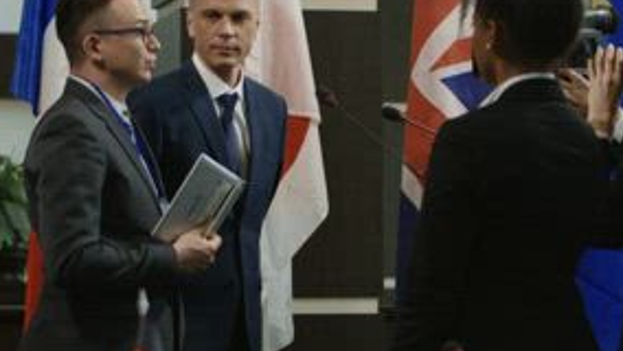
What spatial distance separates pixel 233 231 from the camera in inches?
168

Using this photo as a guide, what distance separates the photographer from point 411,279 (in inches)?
126

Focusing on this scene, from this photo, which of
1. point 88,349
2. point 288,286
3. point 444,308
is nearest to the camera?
point 444,308

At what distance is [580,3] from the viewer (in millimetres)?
3247

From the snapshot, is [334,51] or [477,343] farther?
[334,51]

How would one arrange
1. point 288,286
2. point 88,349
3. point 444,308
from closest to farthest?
point 444,308, point 88,349, point 288,286

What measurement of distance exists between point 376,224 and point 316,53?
50 centimetres

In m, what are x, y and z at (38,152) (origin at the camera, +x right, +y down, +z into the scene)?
(-0.56, -0.05, 3.93)

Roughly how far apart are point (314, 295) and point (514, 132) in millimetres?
2194

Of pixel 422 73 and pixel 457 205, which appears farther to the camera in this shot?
pixel 422 73

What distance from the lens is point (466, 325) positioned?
3198 mm

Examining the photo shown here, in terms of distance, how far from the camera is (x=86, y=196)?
3835 mm

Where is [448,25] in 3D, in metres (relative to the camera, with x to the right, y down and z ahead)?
(0.37, -0.40, 5.15)

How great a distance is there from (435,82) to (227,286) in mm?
1100

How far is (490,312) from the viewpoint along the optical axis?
3183mm

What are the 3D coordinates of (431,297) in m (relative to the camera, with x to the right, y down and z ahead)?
(0.20, 0.20, 3.15)

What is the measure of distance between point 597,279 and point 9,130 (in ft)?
25.8

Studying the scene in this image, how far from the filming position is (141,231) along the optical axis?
3994 mm

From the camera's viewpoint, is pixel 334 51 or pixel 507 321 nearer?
pixel 507 321

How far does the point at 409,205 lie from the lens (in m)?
4.97

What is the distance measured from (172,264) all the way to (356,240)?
1508mm

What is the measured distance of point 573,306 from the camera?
3.23m

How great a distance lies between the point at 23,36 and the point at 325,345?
1.19 m
